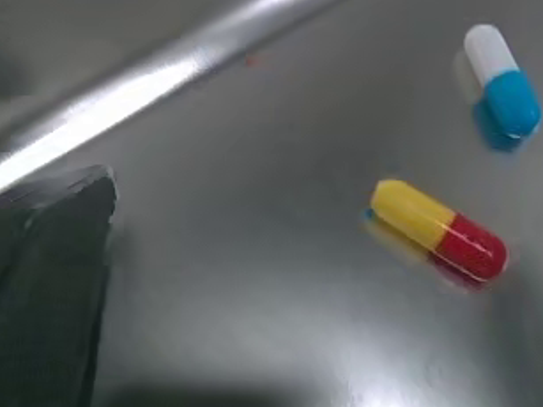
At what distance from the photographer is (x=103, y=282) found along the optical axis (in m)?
0.107

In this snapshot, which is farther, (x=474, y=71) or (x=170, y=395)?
(x=474, y=71)

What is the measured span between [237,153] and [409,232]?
3.1cm

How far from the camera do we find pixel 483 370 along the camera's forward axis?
0.342 feet

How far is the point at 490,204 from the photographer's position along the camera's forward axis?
115 millimetres

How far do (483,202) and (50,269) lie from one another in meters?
0.070

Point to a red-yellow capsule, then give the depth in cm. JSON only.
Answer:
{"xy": [439, 232], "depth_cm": 11.0}

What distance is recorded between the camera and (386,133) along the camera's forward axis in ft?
0.391

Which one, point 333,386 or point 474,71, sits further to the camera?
point 474,71

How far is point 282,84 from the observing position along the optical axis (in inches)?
4.80

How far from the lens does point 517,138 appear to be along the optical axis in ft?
0.395

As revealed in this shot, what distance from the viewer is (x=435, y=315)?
107 millimetres

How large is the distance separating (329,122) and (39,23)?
0.165ft

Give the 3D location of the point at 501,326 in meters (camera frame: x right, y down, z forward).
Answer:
(0.035, 0.019, 0.107)

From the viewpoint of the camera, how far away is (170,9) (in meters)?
0.120

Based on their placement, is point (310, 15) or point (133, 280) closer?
point (133, 280)

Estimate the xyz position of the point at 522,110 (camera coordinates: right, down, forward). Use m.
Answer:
(0.043, -0.016, 0.117)

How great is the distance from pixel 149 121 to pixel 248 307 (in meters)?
0.036

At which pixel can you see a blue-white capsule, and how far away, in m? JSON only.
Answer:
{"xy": [501, 82], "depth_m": 0.119}
